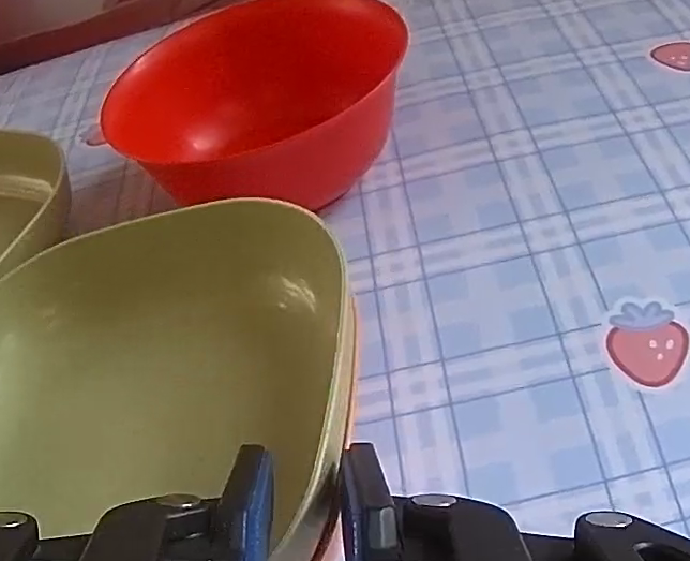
| estimated depth of pixel <87, 86> | 17 inches |
| camera-to-pixel <115, 92> distance | 12 inches |
| farther object (pixel <403, 514> | pixel <167, 300>) | pixel <167, 300> |
| closest between pixel <36, 230> and pixel <75, 93> | pixel <36, 230> |
| viewer distance to pixel <376, 50> | 12 inches |
| pixel <167, 300> to pixel <75, 93> straight line | 10 inches |
| distance between pixel <87, 86> and pixel <36, 230> | 7 inches |
